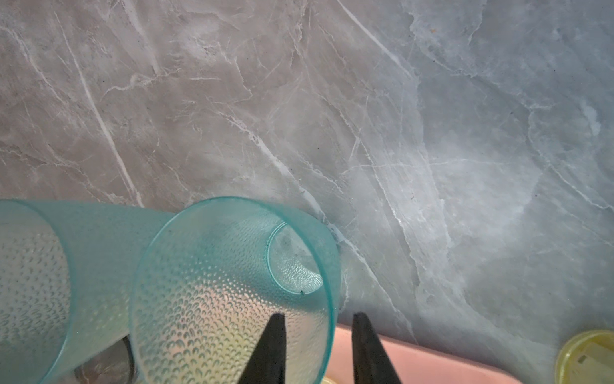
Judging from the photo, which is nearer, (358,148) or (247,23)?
(358,148)

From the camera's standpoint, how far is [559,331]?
17.2cm

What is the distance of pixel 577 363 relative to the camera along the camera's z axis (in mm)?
160

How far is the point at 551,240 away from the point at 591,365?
0.067 m

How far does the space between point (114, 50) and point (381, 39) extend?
249 millimetres

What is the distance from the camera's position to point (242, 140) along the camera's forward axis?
8.97 inches

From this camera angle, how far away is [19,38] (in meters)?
0.288

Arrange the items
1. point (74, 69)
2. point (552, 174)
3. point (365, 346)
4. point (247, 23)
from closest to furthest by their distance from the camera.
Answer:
point (365, 346) → point (552, 174) → point (247, 23) → point (74, 69)

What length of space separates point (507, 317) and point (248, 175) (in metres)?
0.210

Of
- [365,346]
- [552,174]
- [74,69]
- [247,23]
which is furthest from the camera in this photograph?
[74,69]

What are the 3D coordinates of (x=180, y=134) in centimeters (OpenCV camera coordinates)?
(-11.0, -4.8, 24.1)

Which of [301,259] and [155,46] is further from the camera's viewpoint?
[155,46]

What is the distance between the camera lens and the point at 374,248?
20.0 centimetres

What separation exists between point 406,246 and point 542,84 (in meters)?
0.146

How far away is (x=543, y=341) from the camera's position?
0.174 m

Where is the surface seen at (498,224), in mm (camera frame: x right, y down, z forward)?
(135, 21, 182)

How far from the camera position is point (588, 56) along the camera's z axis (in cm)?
17.3

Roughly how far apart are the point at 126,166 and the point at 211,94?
0.098m

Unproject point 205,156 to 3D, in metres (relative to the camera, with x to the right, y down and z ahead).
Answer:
(-0.086, -0.029, 0.235)

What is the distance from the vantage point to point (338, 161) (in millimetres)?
209

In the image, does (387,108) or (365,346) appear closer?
(365,346)

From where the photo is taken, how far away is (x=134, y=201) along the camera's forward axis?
24.8cm

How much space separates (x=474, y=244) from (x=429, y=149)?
0.070 metres
